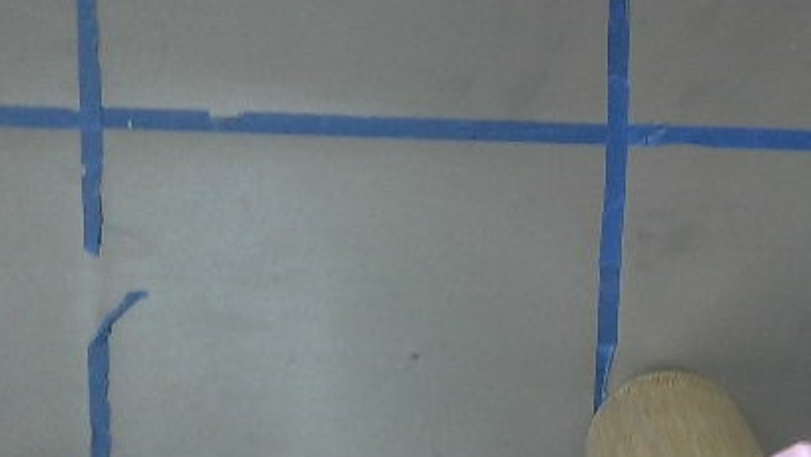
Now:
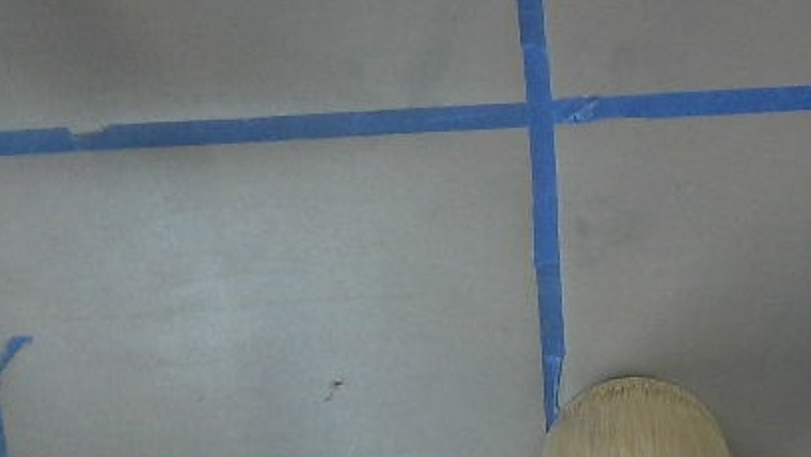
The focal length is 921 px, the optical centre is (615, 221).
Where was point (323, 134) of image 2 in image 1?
[430, 137]
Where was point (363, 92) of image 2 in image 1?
[469, 104]
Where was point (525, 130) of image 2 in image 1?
[603, 148]
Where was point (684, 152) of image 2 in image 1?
[735, 178]
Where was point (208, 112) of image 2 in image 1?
[333, 109]
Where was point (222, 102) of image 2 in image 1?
[346, 102]
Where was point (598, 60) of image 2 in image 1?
[671, 95]
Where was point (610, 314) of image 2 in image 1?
[660, 313]
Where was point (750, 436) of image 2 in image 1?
[770, 430]
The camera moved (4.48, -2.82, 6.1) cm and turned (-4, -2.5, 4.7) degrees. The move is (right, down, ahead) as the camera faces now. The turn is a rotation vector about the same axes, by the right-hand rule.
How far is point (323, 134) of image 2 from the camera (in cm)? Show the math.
In image 1: (430, 137)
Lens distortion: small
With the camera's turn undone = (430, 137) rotated by (4, 2.5, -4.7) degrees = (461, 87)
Parallax in x = 461 − 323 = 138 px
Pixels from centre = 461 − 615 = -154 px
Depth = (focal length × move right − pixels from centre × move ahead) / parallax = (921 × 4.48 − (-154) × 6.1) / 138 = (4126.08 − (-939.4)) / 138 = 5065.48 / 138 = 36.7 cm
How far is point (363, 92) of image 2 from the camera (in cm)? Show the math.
In image 1: (469, 104)
Lens distortion: small
With the camera's turn undone = (469, 104) rotated by (4, 2.5, -4.7) degrees = (497, 50)
Parallax in x = 497 − 363 = 134 px
Pixels from centre = 497 − 615 = -118 px
Depth = (focal length × move right − pixels from centre × move ahead) / parallax = (921 × 4.48 − (-118) × 6.1) / 134 = (4126.08 − (-719.8)) / 134 = 4845.88 / 134 = 36.2 cm
